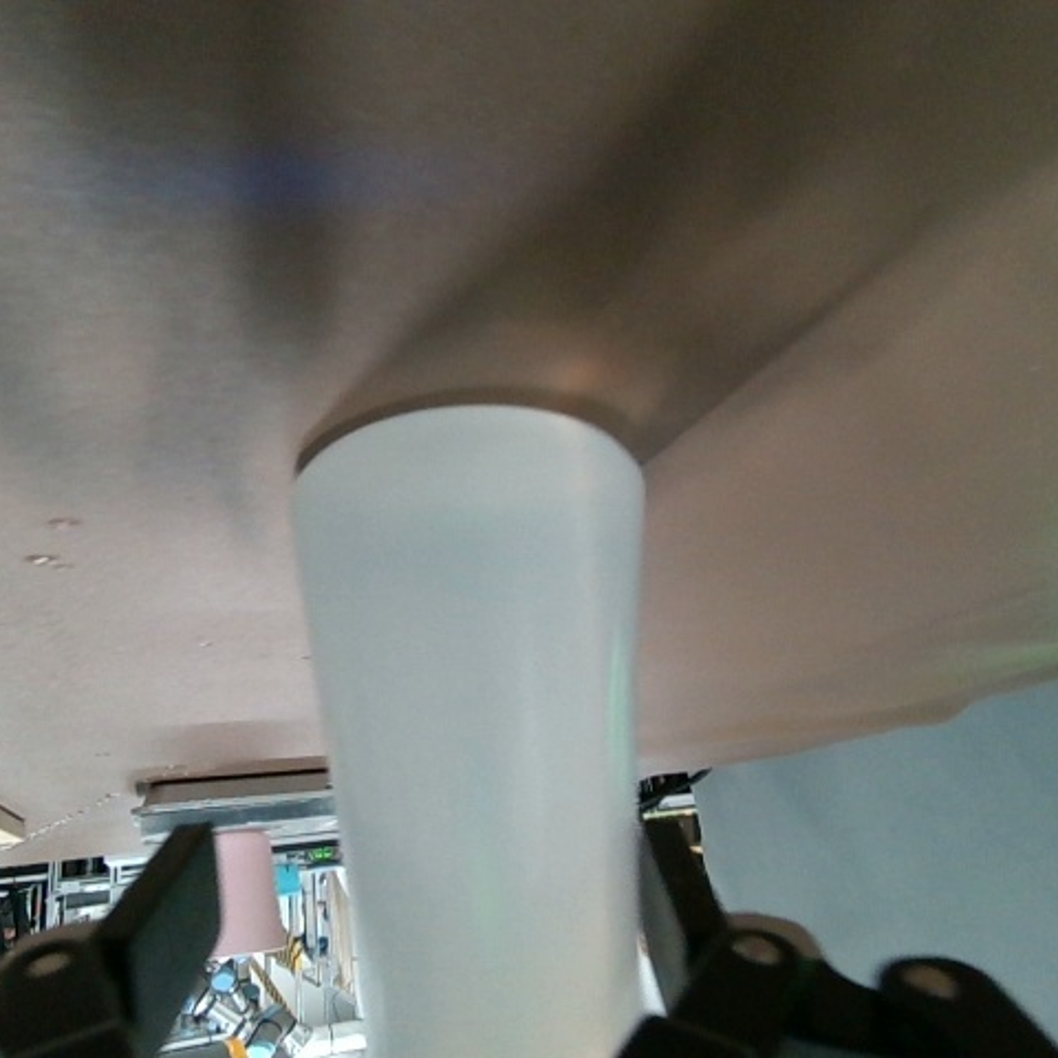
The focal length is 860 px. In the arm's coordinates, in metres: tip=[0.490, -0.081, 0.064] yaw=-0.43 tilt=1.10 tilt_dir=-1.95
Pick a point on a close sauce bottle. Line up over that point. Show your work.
Close sauce bottle: pixel (474, 728)
Where the gripper would land: (405, 510)
Offset right in the picture: about 0.011 m
Offset up in the picture: about 0.039 m (as if seen from straight overhead; perspective puts the point's pixel below the landing spot)
Picture right, in the arm's axes = (cos(yaw), sin(yaw)) = (cos(-0.43), sin(-0.43)) = (0.909, -0.417)
Picture up, in the arm's axes = (-sin(yaw), cos(yaw)) = (0.417, 0.909)
Move = offset right * picture right + offset up * picture up = 0.011 * (0.909, -0.417) + 0.039 * (0.417, 0.909) = (0.026, 0.031) m
Goal = tip + move = (0.490, -0.081) + (0.026, 0.031) = (0.516, -0.050) m
Length of the move = sqrt(0.026^2 + 0.031^2) = 0.040 m
Lined up before the move (within 0.02 m)? 0.040 >= 0.02, so no
